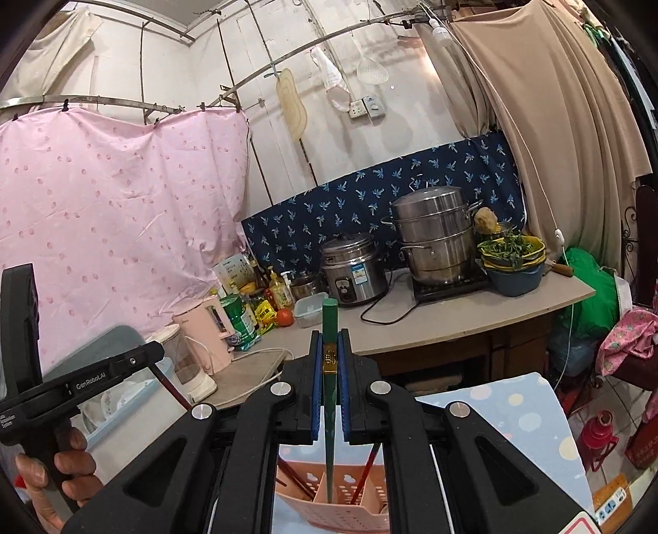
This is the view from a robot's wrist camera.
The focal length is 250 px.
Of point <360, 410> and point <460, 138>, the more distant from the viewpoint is point <460, 138>.
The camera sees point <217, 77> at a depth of 115.6 cm.
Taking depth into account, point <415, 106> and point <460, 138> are 27.7 cm apart.
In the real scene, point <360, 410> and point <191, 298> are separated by 106.8 cm, point to point.
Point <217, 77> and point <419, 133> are 131.7 cm apart.
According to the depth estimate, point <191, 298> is 95.6 cm from the camera.
